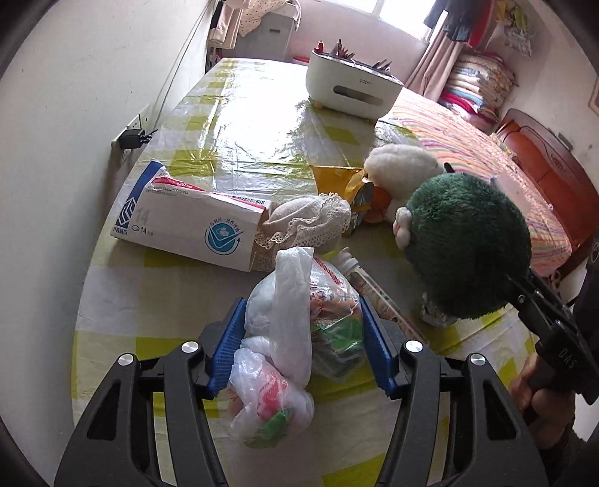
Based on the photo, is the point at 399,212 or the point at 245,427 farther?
the point at 399,212

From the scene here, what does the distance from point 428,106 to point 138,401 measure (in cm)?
140.0

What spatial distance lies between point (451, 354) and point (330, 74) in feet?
1.574

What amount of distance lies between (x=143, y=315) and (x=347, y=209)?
6.39 inches

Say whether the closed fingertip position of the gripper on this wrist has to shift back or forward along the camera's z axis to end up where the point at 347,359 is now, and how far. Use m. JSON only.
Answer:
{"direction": "back", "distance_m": 0.029}

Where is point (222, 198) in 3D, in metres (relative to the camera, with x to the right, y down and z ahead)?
(-0.053, -0.033, 0.150)

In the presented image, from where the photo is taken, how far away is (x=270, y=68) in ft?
1.986

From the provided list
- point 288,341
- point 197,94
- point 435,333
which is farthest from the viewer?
point 197,94

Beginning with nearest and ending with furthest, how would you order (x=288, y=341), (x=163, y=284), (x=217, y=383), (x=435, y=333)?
(x=217, y=383)
(x=288, y=341)
(x=163, y=284)
(x=435, y=333)

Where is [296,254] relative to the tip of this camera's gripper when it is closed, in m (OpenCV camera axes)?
(-0.002, -0.031, -0.026)

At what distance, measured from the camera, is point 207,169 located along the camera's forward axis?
0.234 meters

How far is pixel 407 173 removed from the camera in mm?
182

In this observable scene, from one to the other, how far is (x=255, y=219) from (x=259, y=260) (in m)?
0.028

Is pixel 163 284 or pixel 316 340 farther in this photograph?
pixel 163 284

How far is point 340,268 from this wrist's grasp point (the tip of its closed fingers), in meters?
0.049

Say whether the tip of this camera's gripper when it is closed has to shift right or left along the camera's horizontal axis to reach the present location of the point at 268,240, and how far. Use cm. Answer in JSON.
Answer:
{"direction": "left", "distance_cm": 2.1}

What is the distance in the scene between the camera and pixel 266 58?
1447 millimetres

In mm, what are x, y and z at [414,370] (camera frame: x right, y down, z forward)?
(38, 41, 62)

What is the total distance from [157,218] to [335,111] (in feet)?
1.453

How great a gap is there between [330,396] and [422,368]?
3.90 inches

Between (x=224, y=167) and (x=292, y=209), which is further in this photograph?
(x=224, y=167)

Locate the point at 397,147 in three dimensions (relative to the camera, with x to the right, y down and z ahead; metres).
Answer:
(0.089, -0.091, 0.185)

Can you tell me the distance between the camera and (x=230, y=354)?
3.39 inches

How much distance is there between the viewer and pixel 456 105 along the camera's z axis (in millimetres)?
1824

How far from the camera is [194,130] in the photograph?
0.912 feet

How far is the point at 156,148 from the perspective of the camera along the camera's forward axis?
0.781ft

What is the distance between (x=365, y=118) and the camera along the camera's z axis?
0.454m
